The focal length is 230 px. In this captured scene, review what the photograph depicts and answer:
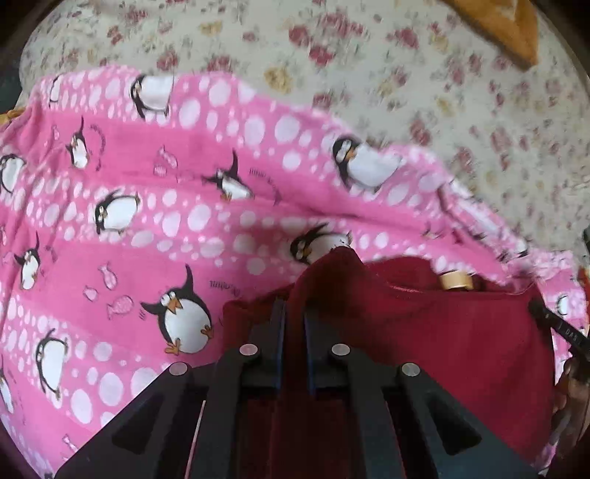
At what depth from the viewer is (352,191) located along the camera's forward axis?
0.567 feet

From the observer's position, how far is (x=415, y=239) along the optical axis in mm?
197

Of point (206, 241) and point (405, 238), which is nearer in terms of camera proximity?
point (206, 241)

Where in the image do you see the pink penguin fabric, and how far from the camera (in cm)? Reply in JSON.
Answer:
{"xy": [148, 206], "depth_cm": 16.5}

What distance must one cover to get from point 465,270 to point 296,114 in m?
0.232

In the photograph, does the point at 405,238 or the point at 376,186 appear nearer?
the point at 376,186

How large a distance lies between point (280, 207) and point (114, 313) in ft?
0.501

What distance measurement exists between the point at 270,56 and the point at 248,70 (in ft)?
0.080

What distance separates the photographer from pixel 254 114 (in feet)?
0.475

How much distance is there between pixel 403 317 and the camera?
12.8 cm

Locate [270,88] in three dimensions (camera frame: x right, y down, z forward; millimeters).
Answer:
(-21, -134, 157)

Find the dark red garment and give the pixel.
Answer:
[424,332]

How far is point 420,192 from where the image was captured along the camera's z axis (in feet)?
0.575

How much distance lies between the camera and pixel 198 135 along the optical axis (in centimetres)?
15.6

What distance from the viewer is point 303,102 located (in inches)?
6.38

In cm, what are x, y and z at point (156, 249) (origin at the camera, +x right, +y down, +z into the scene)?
(-10.4, 0.2, 14.9)

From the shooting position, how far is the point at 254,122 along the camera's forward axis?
14.8cm

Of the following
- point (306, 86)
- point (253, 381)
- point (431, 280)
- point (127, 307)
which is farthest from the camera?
point (431, 280)

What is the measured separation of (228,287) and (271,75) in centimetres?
17.7
